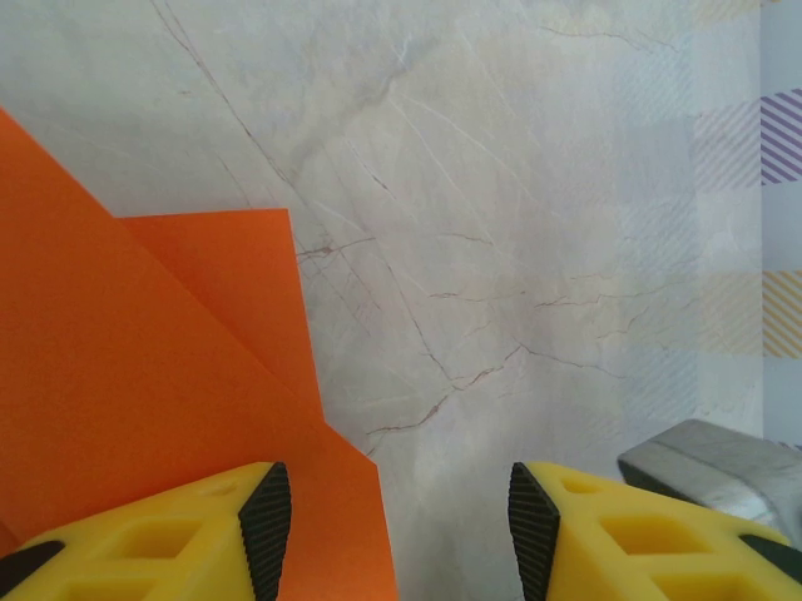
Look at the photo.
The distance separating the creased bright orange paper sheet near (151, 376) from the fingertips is 5 centimeters.
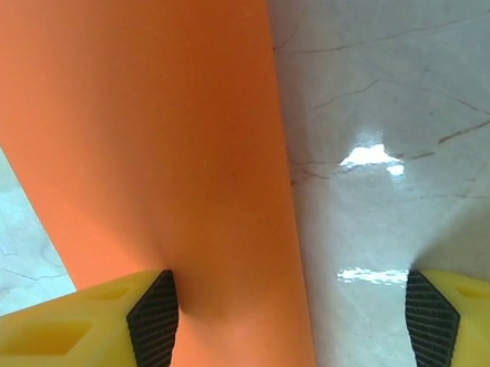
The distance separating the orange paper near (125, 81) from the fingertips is 6 centimeters.
